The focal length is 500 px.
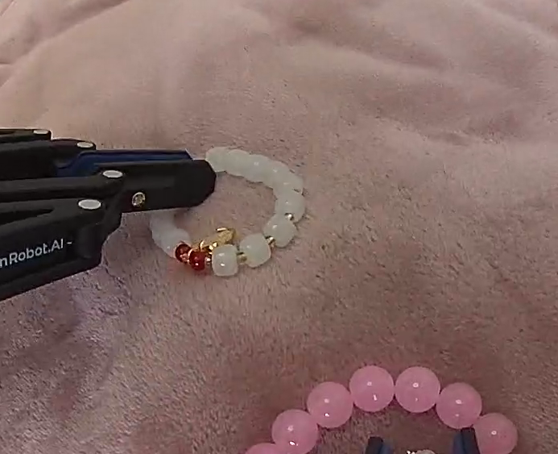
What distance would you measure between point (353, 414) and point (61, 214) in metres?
0.096

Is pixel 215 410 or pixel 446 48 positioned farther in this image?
pixel 446 48

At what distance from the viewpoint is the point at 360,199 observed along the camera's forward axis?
165 millimetres

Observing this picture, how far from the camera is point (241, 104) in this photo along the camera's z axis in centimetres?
21.8

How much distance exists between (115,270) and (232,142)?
2.69 inches

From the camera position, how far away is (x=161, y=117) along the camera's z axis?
227 millimetres

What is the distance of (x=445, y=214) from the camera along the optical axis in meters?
0.151

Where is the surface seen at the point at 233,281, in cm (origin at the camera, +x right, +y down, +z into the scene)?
(-1.4, 1.7, 15.6)

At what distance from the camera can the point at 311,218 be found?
165 millimetres

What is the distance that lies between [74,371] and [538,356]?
143mm

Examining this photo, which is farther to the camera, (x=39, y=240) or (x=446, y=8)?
(x=446, y=8)

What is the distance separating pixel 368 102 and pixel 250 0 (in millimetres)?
138

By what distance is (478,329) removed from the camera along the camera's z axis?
0.122 metres

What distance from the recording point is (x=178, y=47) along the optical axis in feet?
0.882

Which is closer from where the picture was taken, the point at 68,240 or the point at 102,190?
the point at 68,240

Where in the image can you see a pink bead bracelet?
(375,393)

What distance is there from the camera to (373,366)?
123 millimetres

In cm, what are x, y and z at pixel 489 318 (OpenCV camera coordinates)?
(5.6, 2.4, 12.3)
